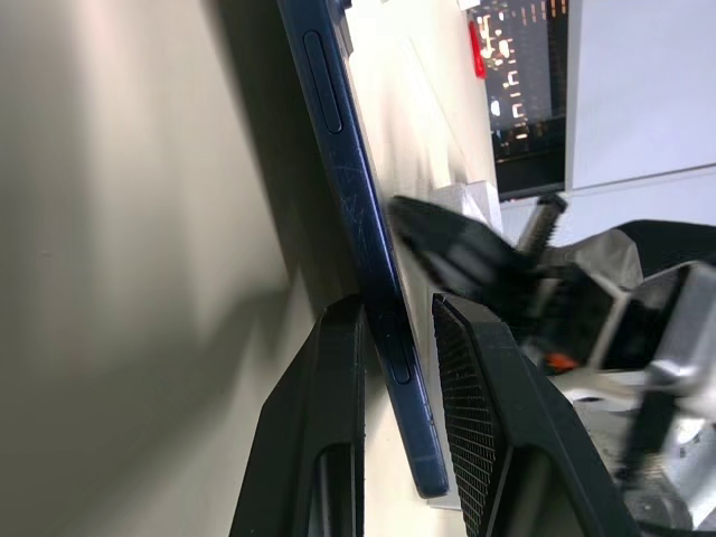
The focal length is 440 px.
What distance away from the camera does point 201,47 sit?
9.7 cm

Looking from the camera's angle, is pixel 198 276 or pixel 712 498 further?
pixel 712 498

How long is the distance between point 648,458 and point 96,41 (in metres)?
0.188

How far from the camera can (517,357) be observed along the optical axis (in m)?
0.071

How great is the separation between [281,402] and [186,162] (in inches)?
2.08

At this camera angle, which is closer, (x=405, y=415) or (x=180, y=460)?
(x=180, y=460)

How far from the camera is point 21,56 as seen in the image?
63 mm

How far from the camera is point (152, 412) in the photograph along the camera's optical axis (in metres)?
0.074

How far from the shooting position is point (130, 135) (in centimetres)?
7.8

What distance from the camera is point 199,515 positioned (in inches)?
3.12

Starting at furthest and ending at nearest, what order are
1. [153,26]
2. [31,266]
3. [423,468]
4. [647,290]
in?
[647,290] → [423,468] → [153,26] → [31,266]

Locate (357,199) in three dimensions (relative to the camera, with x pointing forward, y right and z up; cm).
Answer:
(9.6, 0.0, 1.5)

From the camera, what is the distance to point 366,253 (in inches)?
3.91

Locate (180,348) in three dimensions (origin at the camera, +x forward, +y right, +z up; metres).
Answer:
(0.080, -0.033, -0.015)

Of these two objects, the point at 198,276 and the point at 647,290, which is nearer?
the point at 198,276

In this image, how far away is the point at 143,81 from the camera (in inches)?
3.21

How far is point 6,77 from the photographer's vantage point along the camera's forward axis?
0.199 feet

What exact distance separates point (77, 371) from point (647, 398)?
0.167 m

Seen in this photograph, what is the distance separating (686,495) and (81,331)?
0.911 feet

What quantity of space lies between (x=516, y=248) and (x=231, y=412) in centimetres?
15.1

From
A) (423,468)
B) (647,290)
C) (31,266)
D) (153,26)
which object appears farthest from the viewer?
(647,290)

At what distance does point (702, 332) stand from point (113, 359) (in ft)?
0.537

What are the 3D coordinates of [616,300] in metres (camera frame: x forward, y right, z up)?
(0.183, 0.109, -0.014)
